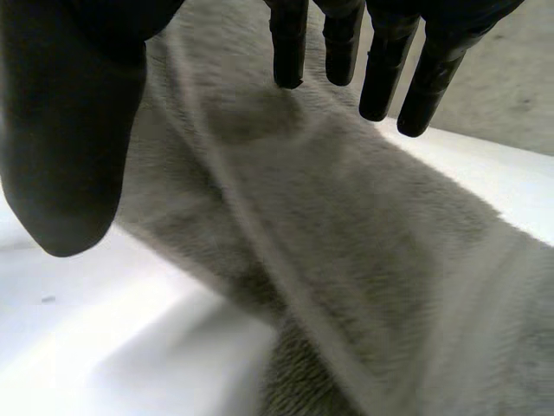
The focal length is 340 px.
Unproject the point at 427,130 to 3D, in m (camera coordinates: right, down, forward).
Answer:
(0.291, -0.142, 0.645)

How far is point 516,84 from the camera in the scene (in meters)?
0.574

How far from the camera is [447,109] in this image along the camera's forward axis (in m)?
0.641

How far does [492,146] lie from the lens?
0.601 metres

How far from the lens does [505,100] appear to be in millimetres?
588

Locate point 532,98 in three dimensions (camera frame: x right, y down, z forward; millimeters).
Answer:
(435, -180, 568)

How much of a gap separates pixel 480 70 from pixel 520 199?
26.1 centimetres

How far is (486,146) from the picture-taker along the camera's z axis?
59.9 centimetres

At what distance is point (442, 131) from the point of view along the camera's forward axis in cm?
64.3

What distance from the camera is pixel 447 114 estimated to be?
643mm

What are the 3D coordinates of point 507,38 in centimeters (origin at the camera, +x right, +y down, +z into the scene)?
(38.8, -27.6, 56.0)

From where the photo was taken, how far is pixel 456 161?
538mm

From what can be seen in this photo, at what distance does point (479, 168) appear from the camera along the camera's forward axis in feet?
1.724
